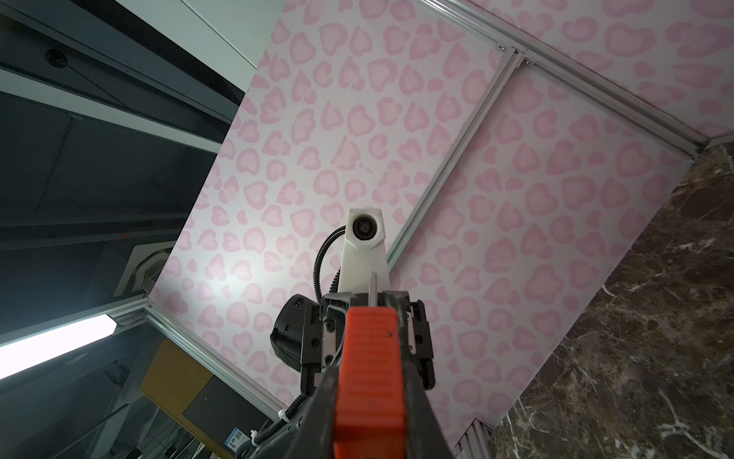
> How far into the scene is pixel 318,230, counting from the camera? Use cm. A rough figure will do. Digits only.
70
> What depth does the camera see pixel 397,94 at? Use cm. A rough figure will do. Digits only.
64
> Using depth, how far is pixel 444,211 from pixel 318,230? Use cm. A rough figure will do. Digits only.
33
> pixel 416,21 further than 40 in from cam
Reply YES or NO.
NO.
